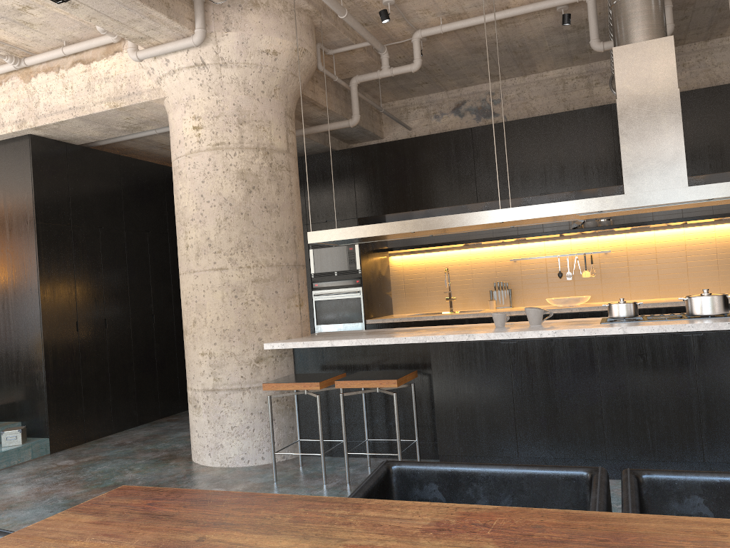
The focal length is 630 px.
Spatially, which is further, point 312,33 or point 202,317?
point 312,33

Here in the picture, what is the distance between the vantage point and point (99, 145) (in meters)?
6.82

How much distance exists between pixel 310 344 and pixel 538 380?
166cm

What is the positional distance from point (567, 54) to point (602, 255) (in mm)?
2344

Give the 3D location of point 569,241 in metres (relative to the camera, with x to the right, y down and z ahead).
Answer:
(2.46, -0.39, 7.63)

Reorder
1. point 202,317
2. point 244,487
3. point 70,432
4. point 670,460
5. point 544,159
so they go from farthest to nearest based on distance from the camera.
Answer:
point 544,159
point 70,432
point 202,317
point 244,487
point 670,460

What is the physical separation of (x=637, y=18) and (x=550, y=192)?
8.82 feet

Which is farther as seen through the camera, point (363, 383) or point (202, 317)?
point (202, 317)

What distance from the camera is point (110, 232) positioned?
22.4 feet

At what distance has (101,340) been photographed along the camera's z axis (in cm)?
659

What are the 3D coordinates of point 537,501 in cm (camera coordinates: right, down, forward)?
(50, 67, 185)

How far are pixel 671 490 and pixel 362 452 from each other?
3.43 metres

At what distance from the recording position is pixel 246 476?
467cm

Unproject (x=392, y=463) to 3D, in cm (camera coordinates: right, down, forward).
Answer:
(9, 61, 204)

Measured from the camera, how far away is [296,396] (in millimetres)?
4835

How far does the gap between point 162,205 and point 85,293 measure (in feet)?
5.41

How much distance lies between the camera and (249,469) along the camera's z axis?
4.85 m

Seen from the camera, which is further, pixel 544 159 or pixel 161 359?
pixel 161 359

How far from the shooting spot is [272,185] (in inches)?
202

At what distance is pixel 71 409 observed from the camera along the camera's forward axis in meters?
6.17

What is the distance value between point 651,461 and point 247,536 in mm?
3209

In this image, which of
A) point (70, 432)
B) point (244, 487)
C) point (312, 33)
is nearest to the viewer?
point (244, 487)

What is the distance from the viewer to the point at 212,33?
4.81 m
